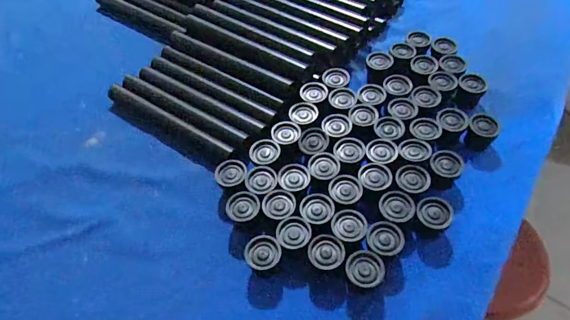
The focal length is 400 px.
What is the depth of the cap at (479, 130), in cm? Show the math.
Edge pixels: (481, 113), (481, 151)
Physical size ≈ 4.4 cm
Apparent size = 151 − 113 = 38 px
Depth = focal length × physical size / apparent size = 400 × 4.4 / 38 = 46.3 cm
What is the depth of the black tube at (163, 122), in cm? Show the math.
Edge pixels: (109, 90), (228, 154)
Physical size ≈ 17.3 cm
Apparent size = √((228 − 109)² + (154 − 90)²) = 135 px
Depth = focal length × physical size / apparent size = 400 × 17.3 / 135 = 51.3 cm
